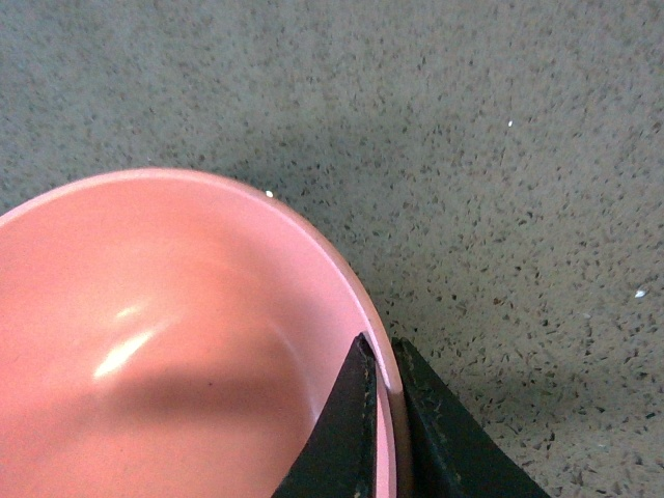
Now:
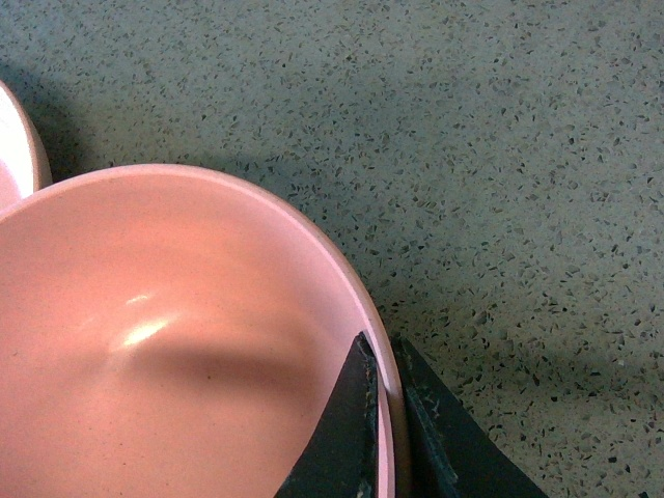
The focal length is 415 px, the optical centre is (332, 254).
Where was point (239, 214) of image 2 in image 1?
moved
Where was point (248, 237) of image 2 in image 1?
moved
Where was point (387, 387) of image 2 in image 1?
moved
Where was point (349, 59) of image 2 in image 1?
out of view
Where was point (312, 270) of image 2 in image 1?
moved
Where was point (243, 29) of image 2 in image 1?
out of view
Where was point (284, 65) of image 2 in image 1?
out of view
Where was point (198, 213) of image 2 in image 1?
moved
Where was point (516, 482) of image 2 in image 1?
on the gripper
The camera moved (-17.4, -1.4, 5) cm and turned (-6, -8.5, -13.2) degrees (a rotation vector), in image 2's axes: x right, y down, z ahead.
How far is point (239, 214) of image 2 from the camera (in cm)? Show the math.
In image 1: it moved, so can't triangulate
Estimated depth ≈ 10.1 cm
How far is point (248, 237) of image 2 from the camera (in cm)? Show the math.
In image 1: it moved, so can't triangulate
Estimated depth ≈ 10.9 cm
